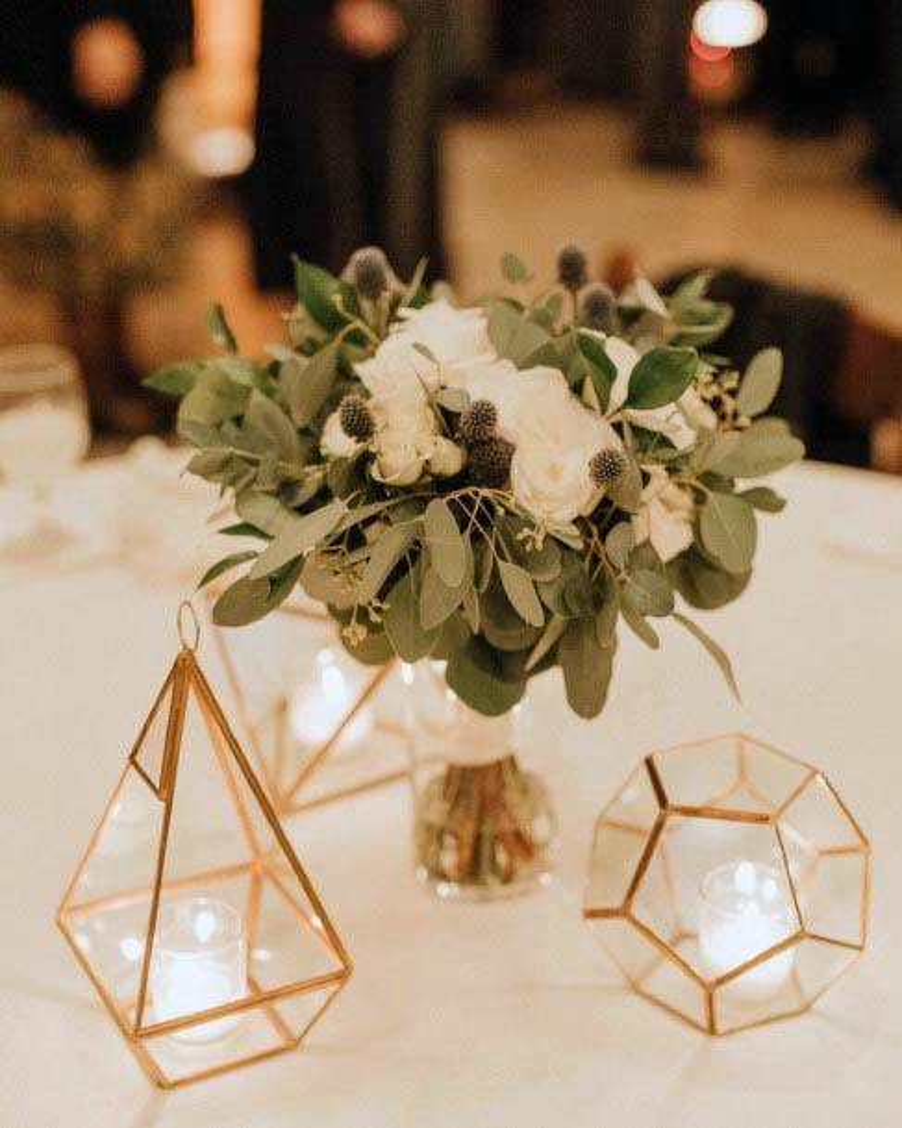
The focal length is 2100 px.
Q1. What depth does the camera see the tealight candle seen at (199, 965) at? Tell me briefly.
A1. Somewhere near 3.8 feet.

Q2. The clear glass vase seen at (475, 795) — depth? Tell me briefly.
A2. Somewhere near 4.2 feet.

Q3. Camera-to-white rose seen at (558, 456) range? Answer in a sentence.
A3. Its depth is about 3.6 feet.

